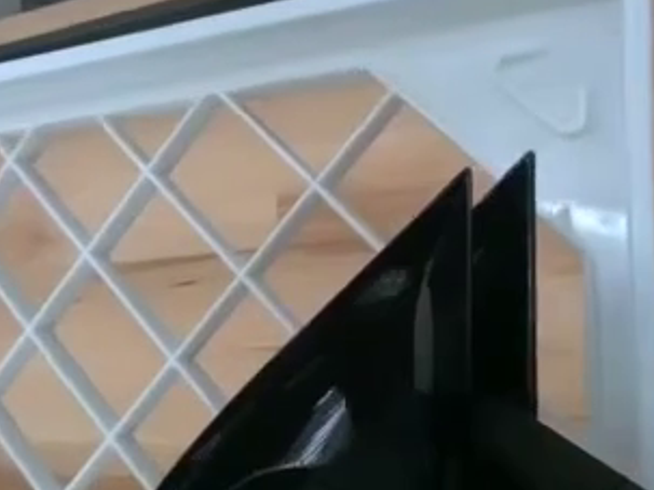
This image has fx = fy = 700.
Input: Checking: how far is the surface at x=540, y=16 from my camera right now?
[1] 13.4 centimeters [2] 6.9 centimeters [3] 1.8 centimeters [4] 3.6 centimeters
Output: 1
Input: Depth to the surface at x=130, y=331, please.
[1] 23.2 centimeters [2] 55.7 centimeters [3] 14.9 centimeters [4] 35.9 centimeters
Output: 4
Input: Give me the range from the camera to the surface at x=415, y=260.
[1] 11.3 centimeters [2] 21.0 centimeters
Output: 1
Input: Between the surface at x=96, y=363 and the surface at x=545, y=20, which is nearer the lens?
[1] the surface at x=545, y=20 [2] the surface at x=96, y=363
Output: 1
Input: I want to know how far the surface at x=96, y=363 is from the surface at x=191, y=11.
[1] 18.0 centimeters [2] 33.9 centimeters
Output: 1
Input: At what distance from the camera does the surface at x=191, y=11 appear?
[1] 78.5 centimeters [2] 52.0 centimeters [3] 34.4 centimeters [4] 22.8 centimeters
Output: 3
